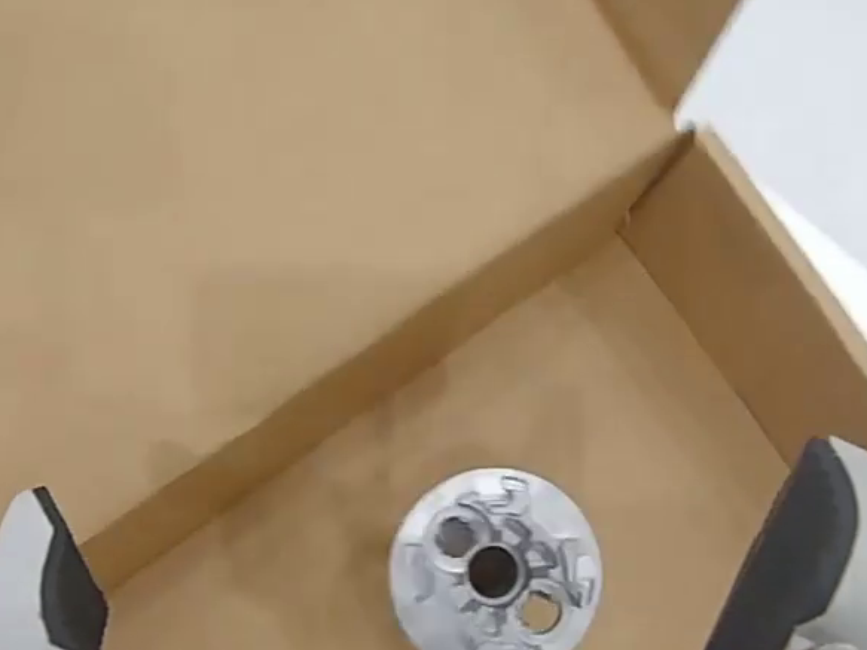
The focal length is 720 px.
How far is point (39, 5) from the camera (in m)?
0.17
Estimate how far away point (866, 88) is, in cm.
93.7
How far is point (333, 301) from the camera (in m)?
0.18
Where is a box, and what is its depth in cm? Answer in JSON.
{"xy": [136, 73], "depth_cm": 17.5}
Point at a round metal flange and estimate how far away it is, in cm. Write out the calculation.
Location: (492, 560)
Endpoints: (390, 576), (601, 576)
Apparent size = 601 − 390 = 211 px
True size ≈ 6.0 cm
Distance from the camera = focal length × true size / apparent size = 720 × 6.0 / 211 = 20.5 cm
